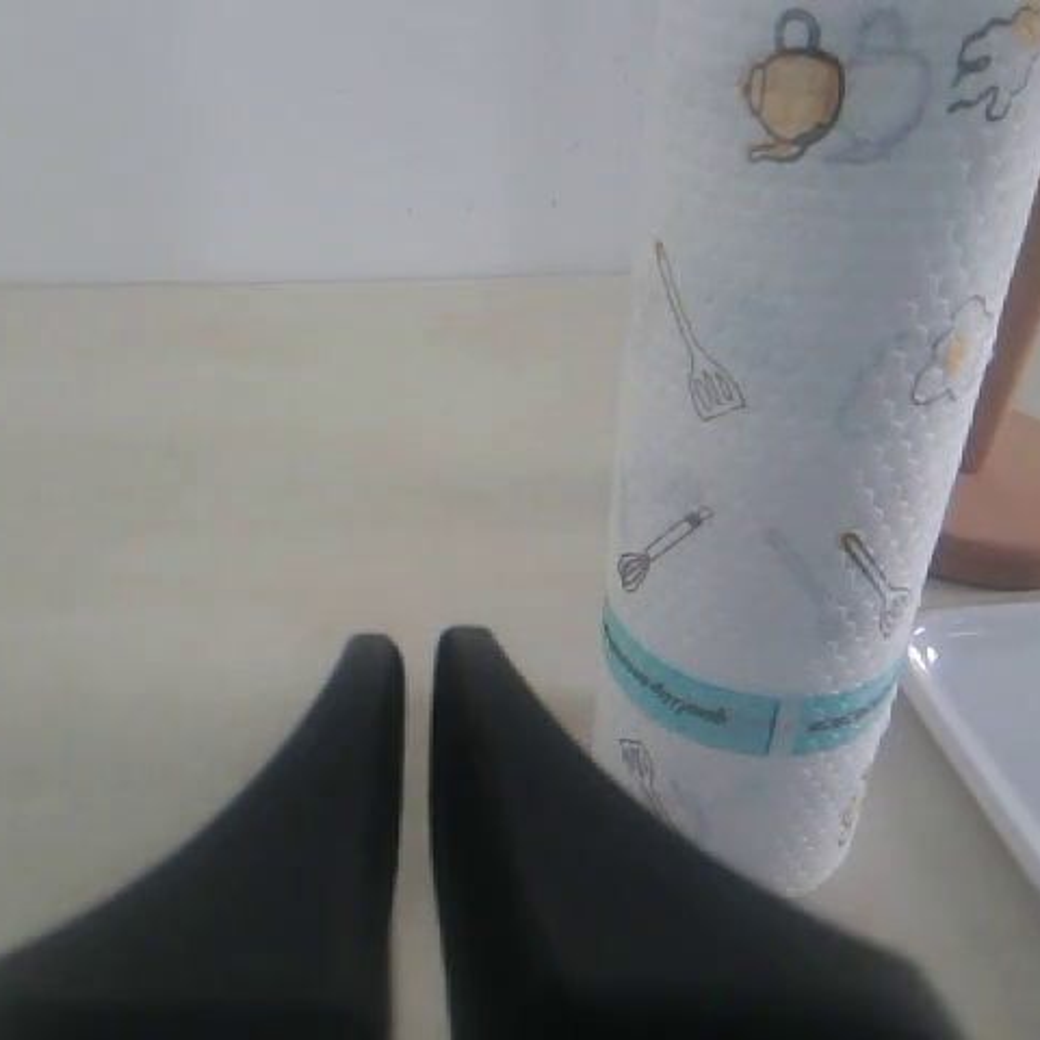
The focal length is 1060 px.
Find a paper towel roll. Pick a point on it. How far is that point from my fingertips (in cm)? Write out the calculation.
Where the fingertips would meet: at (433, 755), depth ≈ 12.0 cm
Paper towel roll: at (848, 150), depth ≈ 19.2 cm
Forward = object depth − fingertip depth = 19.2 − 12.0 = 7.2 cm
Right of the fingertips ≈ 7.5 cm
Down from the fingertips ≈ -8.9 cm
Distance = √(forward² + right² + down²) = √(7.2² + 7.5² + (-8.9)²) = 13.7 cm
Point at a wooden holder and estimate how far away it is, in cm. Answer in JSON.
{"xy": [1032, 514], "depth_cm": 42.4}
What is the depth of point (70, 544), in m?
0.441
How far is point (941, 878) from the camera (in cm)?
31.0
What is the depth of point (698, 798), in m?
0.284
